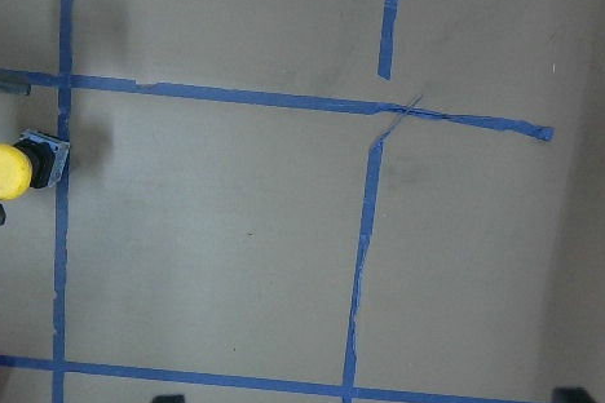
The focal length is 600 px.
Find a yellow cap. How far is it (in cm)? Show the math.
Position in the image: (3, 171)
Edges: (1, 144), (1, 199)
Size in the image = 199 − 144 = 55 px
Actual size ≈ 3.7 cm
Distance from the camera = focal length × actual size ÷ size in the image = 600 × 3.7 ÷ 55 = 40.4 cm
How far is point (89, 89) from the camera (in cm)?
46.1
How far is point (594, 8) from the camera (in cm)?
44.7
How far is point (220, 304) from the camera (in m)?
0.490
